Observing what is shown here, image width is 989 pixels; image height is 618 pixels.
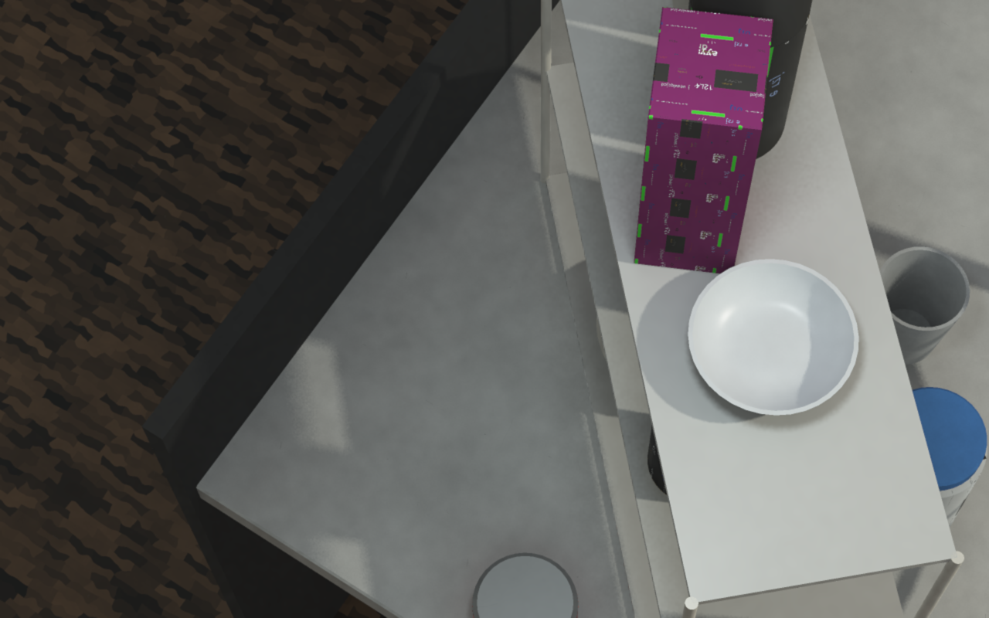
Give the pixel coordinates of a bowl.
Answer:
(773, 337)

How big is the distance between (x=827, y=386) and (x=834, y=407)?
0.064 ft

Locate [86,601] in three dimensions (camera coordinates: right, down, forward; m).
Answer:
(-0.472, 0.338, 2.427)

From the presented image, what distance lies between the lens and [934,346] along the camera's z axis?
5.782 feet

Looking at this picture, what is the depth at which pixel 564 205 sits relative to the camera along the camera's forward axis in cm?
185.4

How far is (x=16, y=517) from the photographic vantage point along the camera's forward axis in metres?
2.471

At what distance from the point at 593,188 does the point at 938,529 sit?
1.453 feet

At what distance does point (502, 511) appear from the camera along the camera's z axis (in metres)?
1.745

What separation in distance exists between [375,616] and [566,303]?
720 mm

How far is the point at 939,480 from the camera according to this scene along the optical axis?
158.9cm

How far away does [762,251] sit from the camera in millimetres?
1413

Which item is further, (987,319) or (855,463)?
(987,319)

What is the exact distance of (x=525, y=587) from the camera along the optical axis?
1.682m

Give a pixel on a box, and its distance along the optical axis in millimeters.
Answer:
(701, 138), 1242 millimeters

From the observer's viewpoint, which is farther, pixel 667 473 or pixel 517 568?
pixel 517 568

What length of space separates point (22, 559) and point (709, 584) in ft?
4.353

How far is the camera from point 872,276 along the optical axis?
140.4cm

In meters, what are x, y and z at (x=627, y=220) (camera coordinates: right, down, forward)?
(0.090, -0.060, 1.425)

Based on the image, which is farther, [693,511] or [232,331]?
[232,331]
